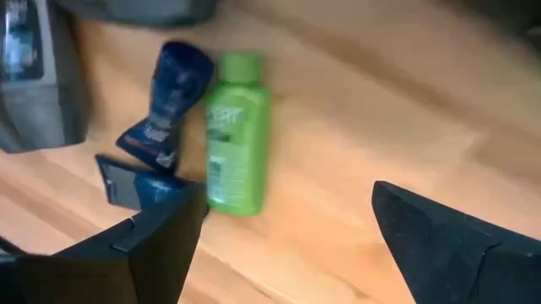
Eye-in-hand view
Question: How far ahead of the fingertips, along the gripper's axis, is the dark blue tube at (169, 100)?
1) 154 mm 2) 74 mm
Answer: 2

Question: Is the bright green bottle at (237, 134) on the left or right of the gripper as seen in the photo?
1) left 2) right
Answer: 1

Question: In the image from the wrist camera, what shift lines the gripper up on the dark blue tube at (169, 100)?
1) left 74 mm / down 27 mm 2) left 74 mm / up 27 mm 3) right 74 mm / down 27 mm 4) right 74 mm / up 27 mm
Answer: 2

